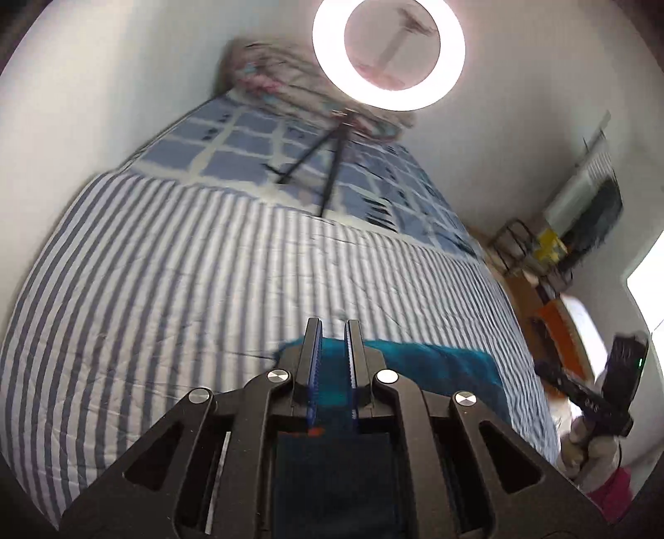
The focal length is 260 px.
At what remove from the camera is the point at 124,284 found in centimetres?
21.7

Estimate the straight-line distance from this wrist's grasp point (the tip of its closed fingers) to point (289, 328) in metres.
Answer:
0.16

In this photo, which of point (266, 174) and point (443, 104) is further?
point (443, 104)

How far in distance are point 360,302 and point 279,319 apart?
128mm

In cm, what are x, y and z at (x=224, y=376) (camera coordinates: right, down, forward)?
(-9.9, 10.4, 21.4)

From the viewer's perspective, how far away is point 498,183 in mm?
1749

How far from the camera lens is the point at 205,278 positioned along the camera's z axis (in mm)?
272

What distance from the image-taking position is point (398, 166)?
3.346ft

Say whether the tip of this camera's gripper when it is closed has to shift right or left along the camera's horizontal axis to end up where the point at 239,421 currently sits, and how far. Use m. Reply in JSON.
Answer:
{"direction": "left", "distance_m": 0.024}

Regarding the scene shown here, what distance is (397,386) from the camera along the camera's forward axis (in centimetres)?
7.2

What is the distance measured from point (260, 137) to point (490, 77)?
5.178ft

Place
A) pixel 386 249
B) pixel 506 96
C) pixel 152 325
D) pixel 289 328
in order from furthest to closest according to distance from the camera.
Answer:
pixel 506 96, pixel 386 249, pixel 289 328, pixel 152 325

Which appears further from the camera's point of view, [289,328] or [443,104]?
[443,104]

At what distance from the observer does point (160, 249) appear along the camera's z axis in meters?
0.27

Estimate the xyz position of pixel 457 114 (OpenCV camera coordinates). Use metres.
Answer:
(0.832, -0.991, 1.303)

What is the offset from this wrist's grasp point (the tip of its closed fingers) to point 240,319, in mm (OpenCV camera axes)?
(-95, 21, 130)

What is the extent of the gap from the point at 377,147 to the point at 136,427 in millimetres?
1214

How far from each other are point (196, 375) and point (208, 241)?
178 mm

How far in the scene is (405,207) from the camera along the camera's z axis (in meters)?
0.73

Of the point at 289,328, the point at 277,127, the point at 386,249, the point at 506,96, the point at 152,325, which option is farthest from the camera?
the point at 506,96

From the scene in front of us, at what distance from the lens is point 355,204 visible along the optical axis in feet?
1.93

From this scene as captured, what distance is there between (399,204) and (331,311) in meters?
0.51

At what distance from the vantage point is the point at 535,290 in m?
1.77

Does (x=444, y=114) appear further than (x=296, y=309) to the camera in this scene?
Yes

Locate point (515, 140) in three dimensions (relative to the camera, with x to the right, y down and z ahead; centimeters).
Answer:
(143.8, -98.2, 142.8)

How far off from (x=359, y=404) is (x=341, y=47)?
18.93 inches

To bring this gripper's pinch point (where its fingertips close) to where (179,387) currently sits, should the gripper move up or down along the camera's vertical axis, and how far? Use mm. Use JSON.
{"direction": "down", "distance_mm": 75}
